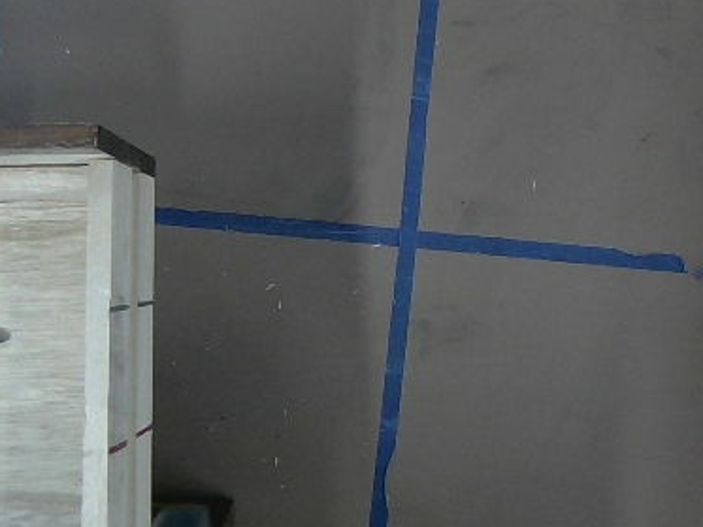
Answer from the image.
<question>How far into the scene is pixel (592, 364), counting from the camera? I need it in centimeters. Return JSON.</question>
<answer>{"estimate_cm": 48.5}</answer>
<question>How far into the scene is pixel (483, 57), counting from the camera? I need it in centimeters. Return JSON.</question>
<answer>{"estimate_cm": 46.8}</answer>
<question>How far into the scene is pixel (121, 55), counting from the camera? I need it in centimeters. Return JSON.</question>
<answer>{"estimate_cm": 47.8}</answer>
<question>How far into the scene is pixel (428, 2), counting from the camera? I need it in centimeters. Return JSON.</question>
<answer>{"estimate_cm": 46.6}</answer>
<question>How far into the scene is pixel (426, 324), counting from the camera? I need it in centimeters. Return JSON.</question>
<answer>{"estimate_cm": 48.7}</answer>
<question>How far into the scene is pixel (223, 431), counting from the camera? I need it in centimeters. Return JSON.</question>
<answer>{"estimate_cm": 50.0}</answer>
